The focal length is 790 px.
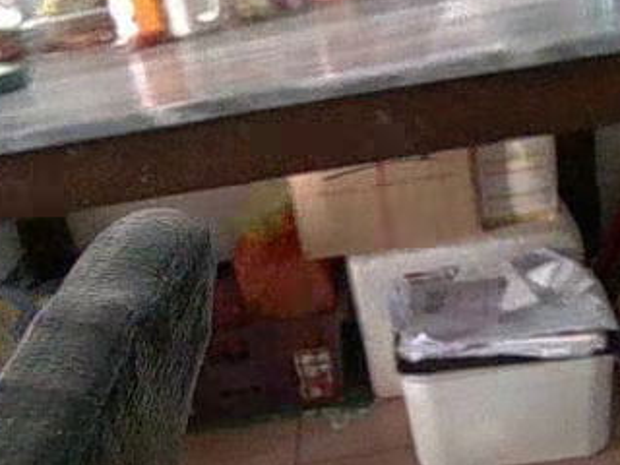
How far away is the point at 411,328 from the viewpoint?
3.826 feet

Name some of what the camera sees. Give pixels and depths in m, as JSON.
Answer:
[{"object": "white bin", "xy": [500, 355], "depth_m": 1.114}]

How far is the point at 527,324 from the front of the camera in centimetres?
112.1

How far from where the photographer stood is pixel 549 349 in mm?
1102

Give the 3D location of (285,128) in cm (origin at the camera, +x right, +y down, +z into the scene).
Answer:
(-2.2, -10.1, 76.1)

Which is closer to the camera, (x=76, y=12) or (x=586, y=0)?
(x=586, y=0)

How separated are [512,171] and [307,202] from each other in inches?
13.85

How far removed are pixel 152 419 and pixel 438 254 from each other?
4.077 ft

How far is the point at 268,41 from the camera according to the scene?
96.6 cm

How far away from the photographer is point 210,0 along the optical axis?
3.498 ft

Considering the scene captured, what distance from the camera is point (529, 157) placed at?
1.301 meters

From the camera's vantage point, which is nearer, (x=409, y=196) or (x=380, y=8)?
(x=380, y=8)

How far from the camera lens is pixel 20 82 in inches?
38.45

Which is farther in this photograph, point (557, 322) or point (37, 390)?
point (557, 322)

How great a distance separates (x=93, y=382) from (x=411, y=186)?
4.056ft

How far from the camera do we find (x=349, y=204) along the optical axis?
1303 mm

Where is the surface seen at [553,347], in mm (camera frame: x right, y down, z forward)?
(347, 164, 1101)

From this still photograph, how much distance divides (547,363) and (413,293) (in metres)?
0.240
